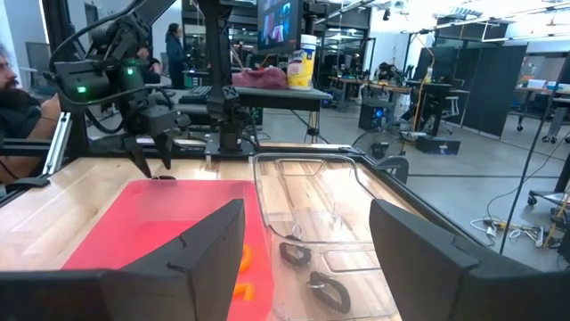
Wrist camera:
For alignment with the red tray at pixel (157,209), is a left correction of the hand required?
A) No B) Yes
B
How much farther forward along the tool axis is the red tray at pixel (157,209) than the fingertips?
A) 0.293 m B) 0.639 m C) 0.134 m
A
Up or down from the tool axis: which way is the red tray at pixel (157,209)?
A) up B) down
B
